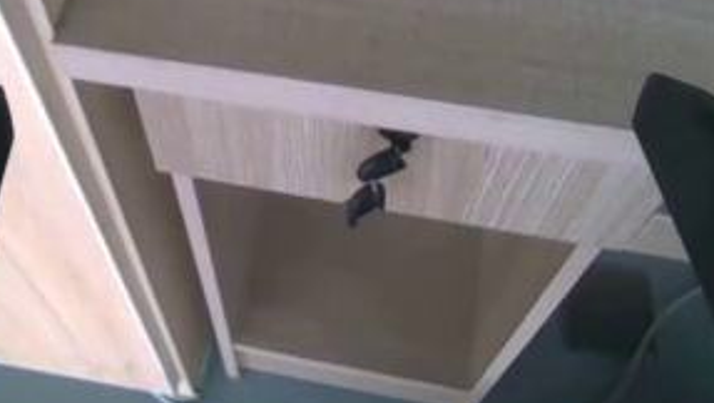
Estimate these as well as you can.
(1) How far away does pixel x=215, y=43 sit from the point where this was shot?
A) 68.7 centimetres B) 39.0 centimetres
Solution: B) 39.0 centimetres
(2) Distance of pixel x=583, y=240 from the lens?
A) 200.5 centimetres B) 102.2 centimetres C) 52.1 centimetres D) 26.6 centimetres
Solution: C) 52.1 centimetres
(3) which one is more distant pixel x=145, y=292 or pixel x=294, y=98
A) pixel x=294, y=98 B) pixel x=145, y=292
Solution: B) pixel x=145, y=292
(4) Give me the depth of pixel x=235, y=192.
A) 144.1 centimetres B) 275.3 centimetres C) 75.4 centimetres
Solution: C) 75.4 centimetres
